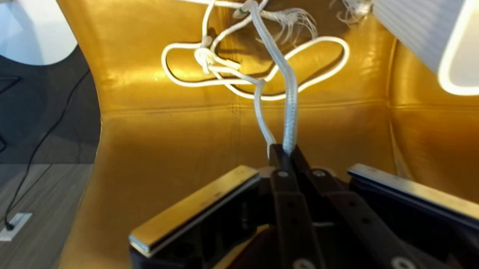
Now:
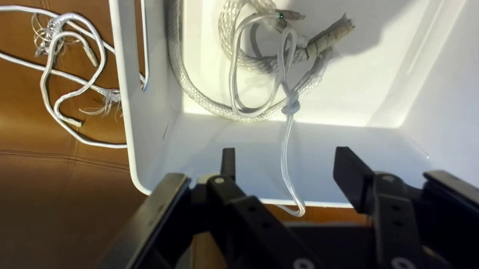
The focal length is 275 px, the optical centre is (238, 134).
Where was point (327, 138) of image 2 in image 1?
out of view
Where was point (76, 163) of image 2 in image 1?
[239, 111]
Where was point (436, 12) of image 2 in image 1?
out of view
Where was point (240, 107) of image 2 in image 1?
out of view
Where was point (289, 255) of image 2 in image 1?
on the gripper
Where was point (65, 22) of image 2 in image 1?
out of view
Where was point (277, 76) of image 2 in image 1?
out of view
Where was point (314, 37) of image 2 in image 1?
out of view
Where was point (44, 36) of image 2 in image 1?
out of view
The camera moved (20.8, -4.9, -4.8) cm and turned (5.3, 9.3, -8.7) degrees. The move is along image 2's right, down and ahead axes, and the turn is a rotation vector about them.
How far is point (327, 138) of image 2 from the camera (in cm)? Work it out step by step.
In image 1: out of view, so can't triangulate
Estimated depth ≈ 39.5 cm
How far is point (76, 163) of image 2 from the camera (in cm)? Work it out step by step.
In image 1: (239, 111)
Lens distortion: small
Without the rotation = (239, 111) rotated by (-5.3, -9.3, 8.7) degrees = (196, 133)
Parallax in x = 196 − 76 = 120 px
Pixels from centre = 196 − 238 = -42 px
Depth = (focal length × move right − pixels from centre × move ahead) / parallax = (275 × 20.8 − (-42) × (-4.8)) / 120 = (5720 − 201.6) / 120 = 5518.4 / 120 = 46.0 cm
